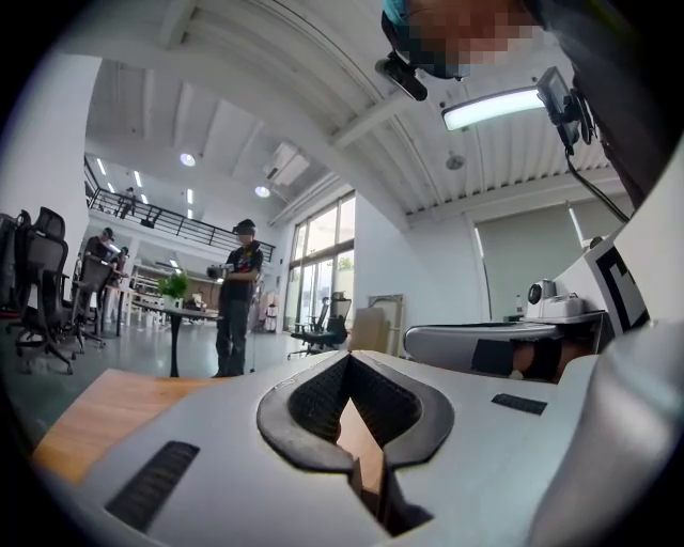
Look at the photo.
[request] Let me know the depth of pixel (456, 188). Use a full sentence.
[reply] As far as I can tell, pixel (456, 188) is 1.99 m from the camera.
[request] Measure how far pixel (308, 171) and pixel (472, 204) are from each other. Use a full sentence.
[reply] The vector from pixel (308, 171) to pixel (472, 204) has a length of 4.56 m.
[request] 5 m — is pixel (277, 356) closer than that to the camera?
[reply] yes
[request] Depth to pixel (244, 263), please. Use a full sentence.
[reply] Pixel (244, 263) appears at a camera distance of 1.53 m.
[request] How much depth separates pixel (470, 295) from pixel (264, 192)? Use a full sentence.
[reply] Pixel (264, 192) is farther from the camera than pixel (470, 295) by 2.93 m.
